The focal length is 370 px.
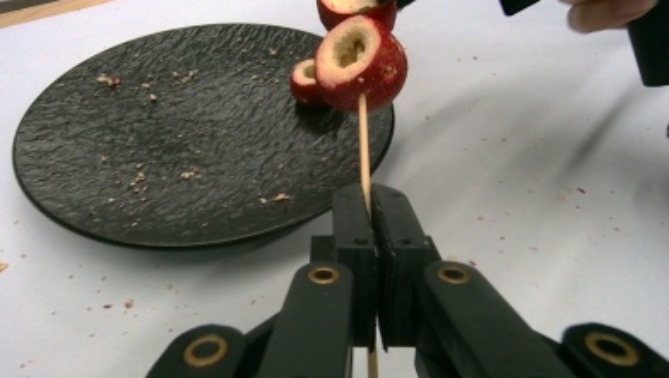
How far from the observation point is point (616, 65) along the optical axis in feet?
1.035

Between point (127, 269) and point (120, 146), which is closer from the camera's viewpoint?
point (127, 269)

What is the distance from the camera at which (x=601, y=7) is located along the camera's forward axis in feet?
0.538

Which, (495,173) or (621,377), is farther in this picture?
(495,173)

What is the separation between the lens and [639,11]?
0.158 metres

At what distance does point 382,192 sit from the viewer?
0.102 m

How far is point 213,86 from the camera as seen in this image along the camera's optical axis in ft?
0.818

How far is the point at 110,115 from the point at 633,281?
0.949ft

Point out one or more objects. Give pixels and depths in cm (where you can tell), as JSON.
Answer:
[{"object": "black plate", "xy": [137, 135], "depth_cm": 20.9}, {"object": "wooden skewer", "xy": [361, 139]}]

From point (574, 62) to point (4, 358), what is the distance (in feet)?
1.349

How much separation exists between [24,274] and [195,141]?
0.102 metres

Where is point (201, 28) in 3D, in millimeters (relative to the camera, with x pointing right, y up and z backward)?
(-101, 122, -279)

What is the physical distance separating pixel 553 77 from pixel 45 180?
0.346 metres

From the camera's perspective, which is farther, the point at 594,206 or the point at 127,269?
the point at 594,206

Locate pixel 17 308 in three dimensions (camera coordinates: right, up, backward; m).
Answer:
(-0.132, -0.050, -0.150)

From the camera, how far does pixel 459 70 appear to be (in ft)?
0.979

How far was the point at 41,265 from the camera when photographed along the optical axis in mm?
164

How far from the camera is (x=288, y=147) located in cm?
21.0
